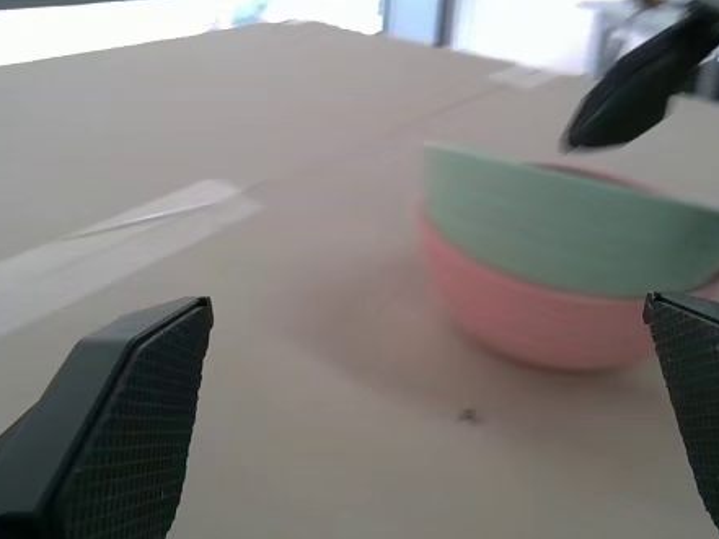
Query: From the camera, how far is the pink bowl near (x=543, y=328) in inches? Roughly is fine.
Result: That's 9 in.
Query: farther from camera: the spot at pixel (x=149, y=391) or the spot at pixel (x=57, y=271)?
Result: I think the spot at pixel (x=57, y=271).
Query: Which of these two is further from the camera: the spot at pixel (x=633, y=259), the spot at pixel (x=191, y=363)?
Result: Probably the spot at pixel (x=633, y=259).
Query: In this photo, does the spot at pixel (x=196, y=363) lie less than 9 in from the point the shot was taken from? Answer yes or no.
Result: Yes
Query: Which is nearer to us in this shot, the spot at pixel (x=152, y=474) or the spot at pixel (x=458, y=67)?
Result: The spot at pixel (x=152, y=474) sits closer.
